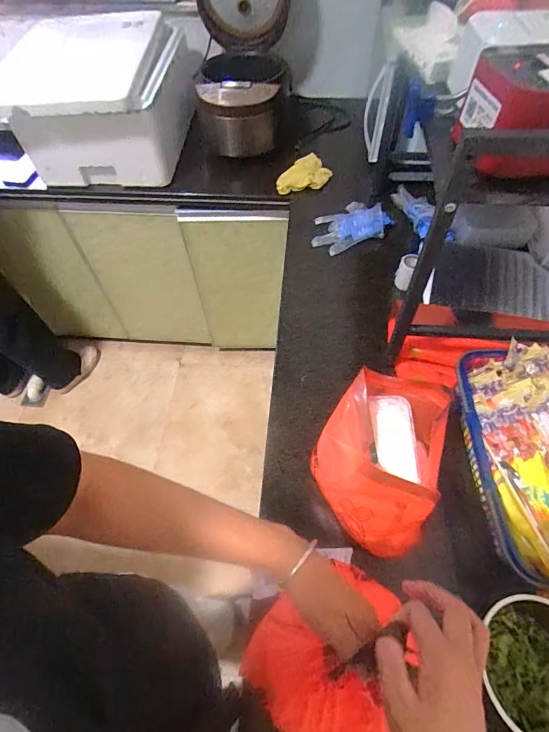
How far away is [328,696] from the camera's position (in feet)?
1.23

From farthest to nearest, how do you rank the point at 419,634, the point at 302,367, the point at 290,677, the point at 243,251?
1. the point at 243,251
2. the point at 302,367
3. the point at 290,677
4. the point at 419,634

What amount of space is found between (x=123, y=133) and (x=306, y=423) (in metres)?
0.80

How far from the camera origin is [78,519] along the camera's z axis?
0.35 meters

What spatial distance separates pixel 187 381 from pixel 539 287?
3.994 feet

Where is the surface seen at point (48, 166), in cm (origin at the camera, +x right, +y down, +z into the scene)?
(-59.8, -52.7, 102.6)

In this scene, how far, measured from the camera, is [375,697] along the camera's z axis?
0.36 m

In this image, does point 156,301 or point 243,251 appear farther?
point 156,301

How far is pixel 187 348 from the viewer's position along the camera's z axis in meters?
1.67

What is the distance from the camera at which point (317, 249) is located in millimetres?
931

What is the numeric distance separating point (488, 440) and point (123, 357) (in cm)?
143.9

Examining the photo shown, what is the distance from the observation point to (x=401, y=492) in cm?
46.1

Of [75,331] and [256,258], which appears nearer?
[256,258]

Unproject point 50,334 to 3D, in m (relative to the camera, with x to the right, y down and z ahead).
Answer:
(-0.856, -0.122, 1.483)

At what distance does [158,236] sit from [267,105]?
1.527 feet

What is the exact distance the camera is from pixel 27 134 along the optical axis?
37.75 inches

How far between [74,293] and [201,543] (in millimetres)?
1330

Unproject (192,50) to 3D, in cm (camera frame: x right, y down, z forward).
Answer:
(-23.7, -91.4, 112.6)

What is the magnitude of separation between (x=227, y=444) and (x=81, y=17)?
1456mm

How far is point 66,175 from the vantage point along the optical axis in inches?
40.88

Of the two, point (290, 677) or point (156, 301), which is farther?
point (156, 301)

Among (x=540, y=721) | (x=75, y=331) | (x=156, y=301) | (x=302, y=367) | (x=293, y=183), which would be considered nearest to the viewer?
(x=540, y=721)

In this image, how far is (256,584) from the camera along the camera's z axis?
0.53m
